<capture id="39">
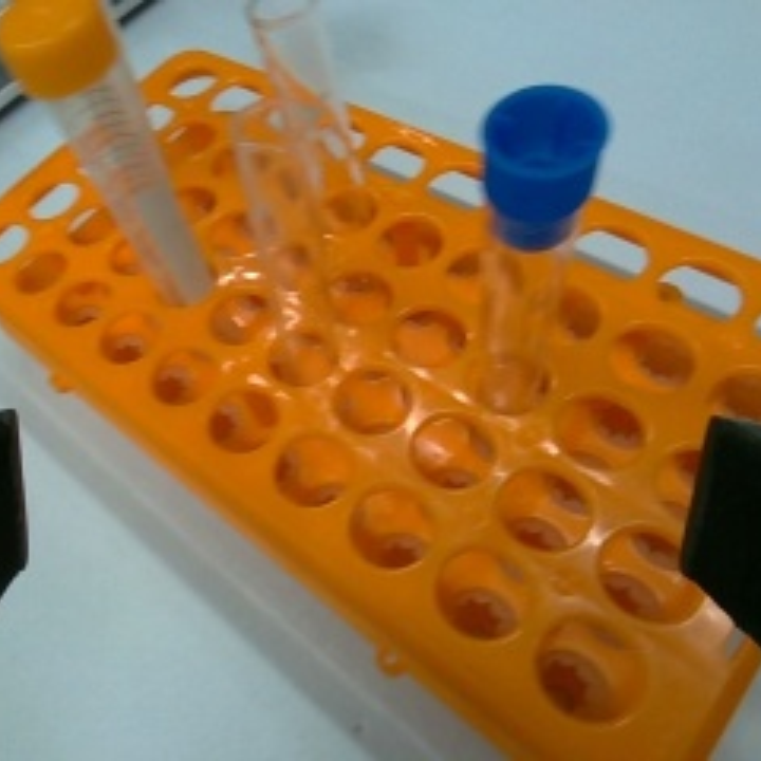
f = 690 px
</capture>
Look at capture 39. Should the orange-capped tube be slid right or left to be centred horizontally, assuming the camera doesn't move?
right
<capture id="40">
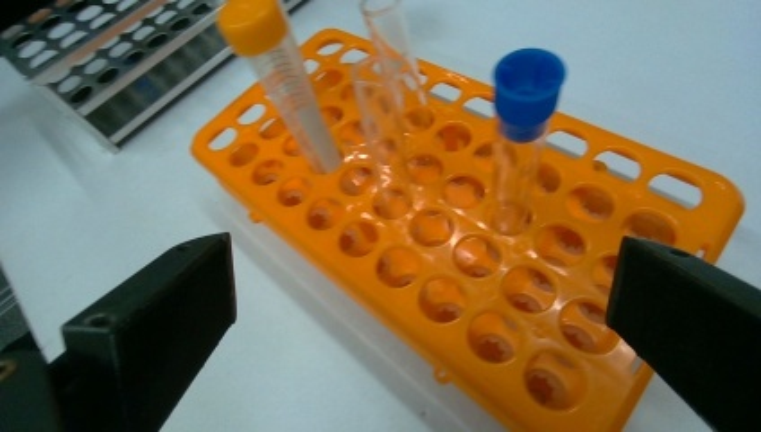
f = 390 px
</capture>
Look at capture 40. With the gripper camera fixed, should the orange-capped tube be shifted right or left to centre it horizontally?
right
